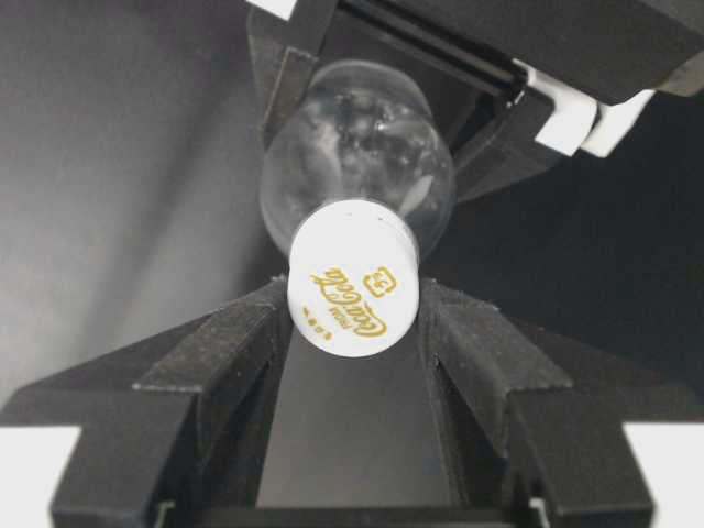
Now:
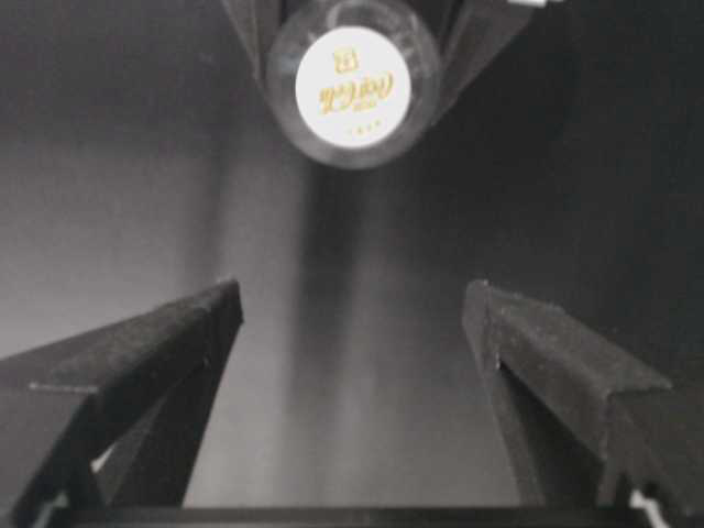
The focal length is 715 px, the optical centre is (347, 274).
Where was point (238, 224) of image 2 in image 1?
[176, 234]
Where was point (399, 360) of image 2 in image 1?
[301, 413]
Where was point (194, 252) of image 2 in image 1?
[120, 246]
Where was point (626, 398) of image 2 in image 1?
on the gripper
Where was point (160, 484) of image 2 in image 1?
on the gripper
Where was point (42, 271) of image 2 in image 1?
out of view
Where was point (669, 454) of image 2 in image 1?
on the gripper
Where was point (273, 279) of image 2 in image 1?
[196, 299]
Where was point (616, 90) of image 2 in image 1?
[606, 232]
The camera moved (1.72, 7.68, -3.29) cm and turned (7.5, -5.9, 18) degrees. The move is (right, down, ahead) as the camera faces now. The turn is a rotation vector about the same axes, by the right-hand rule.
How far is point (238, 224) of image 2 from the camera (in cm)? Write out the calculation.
Same point in image 1: (176, 234)
Lens distortion: small
Corrected for the turn = (176, 234) rotated by (-7.5, 5.9, -18) degrees = (261, 369)
Shift in y = 369 - 224 = 145 px
Pixels from centre = 369 - 274 = 95 px
Depth = (focal length * move down - pixels from centre * move ahead) / shift = (715 * 7.68 - 95 * (-3.29)) / 145 = (5491.2 - (-312.55)) / 145 = 5803.75 / 145 = 40.0 cm
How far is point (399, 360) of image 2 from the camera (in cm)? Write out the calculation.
Same point in image 1: (301, 413)
Lens distortion: small
Corrected for the turn = (301, 413) rotated by (-7.5, 5.9, -18) degrees = (435, 508)
Shift in y = 508 - 360 = 148 px
Pixels from centre = 508 - 274 = 234 px
Depth = (focal length * move down - pixels from centre * move ahead) / shift = (715 * 7.68 - 234 * (-3.29)) / 148 = (5491.2 - (-769.86)) / 148 = 6261.06 / 148 = 42.3 cm
